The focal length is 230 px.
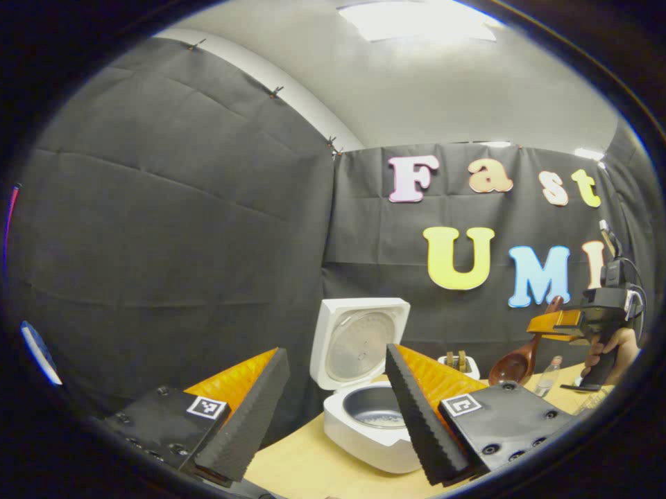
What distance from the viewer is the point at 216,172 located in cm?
67.4

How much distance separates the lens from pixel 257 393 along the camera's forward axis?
0.083 metres

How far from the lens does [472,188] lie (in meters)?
0.977

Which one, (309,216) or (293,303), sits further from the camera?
(309,216)

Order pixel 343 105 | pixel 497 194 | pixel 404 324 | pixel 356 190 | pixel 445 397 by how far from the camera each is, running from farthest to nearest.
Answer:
pixel 343 105 → pixel 356 190 → pixel 497 194 → pixel 404 324 → pixel 445 397

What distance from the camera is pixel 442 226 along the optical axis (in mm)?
1008

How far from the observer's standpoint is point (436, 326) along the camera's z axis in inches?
34.66

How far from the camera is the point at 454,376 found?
0.085 m

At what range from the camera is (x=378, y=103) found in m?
2.306

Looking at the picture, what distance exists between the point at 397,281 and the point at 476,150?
40.67 inches

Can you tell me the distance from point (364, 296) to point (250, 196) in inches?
29.64

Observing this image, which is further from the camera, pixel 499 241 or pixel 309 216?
pixel 309 216

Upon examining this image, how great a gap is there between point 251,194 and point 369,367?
0.822 m

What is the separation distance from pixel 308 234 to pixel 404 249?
1.659 ft

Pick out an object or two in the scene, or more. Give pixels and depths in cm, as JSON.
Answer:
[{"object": "open rice cooker", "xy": [370, 416], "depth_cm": 40.7}]

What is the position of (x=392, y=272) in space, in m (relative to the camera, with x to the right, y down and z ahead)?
(0.292, 0.126, 1.057)

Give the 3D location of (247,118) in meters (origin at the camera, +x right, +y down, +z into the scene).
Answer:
(-0.383, -0.659, 0.769)

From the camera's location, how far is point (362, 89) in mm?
2109
